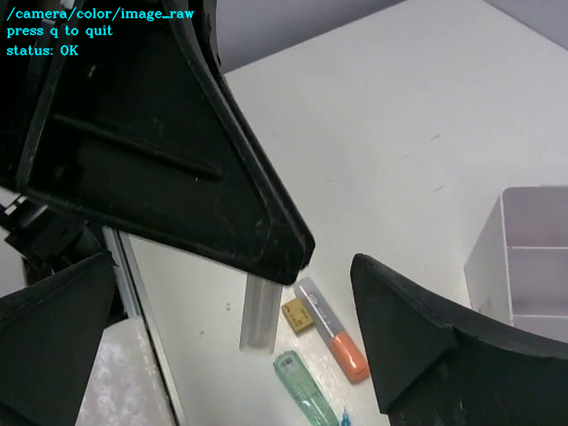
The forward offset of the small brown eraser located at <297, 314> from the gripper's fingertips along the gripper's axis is 4.7 inches.
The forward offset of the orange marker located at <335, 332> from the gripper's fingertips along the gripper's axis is 3.8 inches.
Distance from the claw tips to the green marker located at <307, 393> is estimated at 11.7 inches.
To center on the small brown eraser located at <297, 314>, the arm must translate right.
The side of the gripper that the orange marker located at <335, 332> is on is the right.
